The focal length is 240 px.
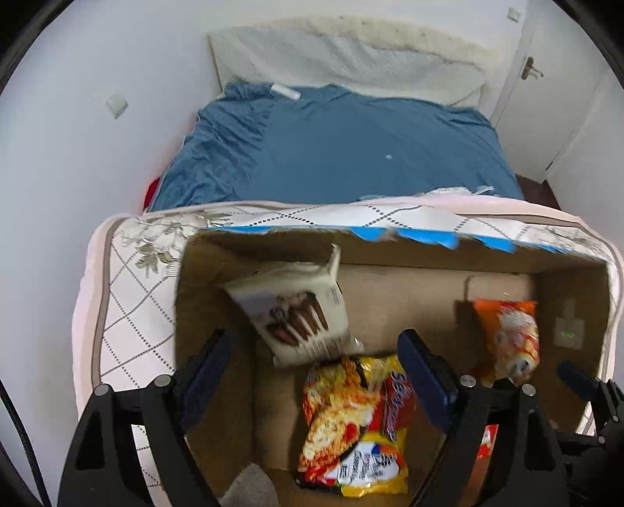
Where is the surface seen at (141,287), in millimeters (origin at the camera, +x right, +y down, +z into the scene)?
(-195, 31, 221)

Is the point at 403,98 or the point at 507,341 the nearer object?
the point at 507,341

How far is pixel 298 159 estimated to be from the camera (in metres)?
0.78

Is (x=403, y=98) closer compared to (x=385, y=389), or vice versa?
(x=385, y=389)

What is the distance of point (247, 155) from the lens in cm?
79.3

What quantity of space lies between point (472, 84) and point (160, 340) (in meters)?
1.48

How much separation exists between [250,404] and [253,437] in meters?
0.04

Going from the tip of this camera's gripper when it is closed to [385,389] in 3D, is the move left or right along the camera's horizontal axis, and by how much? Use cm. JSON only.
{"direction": "right", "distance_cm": 5.8}

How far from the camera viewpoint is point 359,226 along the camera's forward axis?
105 mm

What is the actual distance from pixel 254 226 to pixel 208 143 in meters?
0.88

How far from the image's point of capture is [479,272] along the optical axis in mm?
189

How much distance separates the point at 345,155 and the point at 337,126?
0.548 ft

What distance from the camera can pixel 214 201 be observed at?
2.309 feet

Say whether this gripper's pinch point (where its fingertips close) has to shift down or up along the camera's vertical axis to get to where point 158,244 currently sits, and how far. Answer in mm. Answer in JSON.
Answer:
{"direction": "up", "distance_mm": 53}

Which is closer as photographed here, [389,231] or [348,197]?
[389,231]

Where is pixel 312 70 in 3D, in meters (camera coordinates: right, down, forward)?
(0.000, -0.898, 0.865)

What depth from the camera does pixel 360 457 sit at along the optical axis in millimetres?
146

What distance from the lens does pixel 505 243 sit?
0.09 m

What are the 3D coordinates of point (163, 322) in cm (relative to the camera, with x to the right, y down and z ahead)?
(-15.8, 6.6, 21.2)

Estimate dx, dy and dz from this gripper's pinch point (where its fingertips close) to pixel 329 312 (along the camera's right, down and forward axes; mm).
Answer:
(10, -4, 10)

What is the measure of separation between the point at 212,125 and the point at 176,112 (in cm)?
17.9

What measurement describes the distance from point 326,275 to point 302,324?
0.129 ft

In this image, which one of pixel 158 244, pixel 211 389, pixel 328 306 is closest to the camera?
pixel 211 389

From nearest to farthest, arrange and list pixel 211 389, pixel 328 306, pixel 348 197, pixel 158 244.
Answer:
pixel 211 389
pixel 328 306
pixel 158 244
pixel 348 197

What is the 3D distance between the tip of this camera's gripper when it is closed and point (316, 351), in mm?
47

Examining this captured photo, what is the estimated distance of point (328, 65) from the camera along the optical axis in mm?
838

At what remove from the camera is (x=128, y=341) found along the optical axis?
0.21 m
